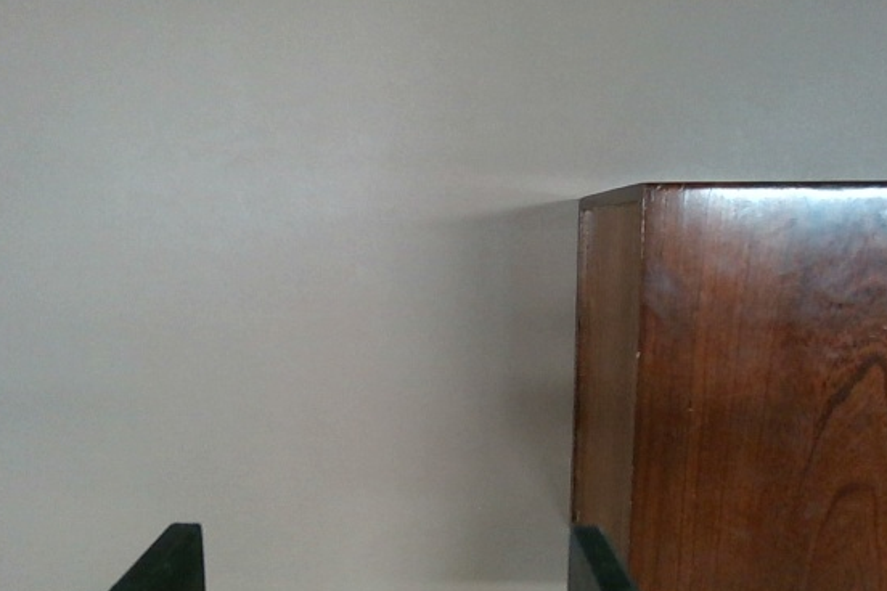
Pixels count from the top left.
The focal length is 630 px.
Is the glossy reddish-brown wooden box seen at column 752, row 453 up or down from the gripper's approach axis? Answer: You'd move down.
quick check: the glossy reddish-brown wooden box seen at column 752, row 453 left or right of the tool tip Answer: right
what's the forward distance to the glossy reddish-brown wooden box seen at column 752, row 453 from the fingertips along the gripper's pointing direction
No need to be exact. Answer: Still 26 centimeters.
